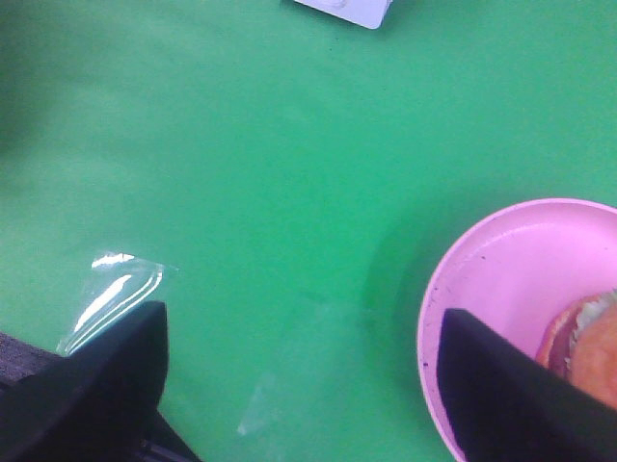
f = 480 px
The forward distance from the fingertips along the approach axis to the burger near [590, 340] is 0.124 m.
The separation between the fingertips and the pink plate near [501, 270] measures 0.271 m.
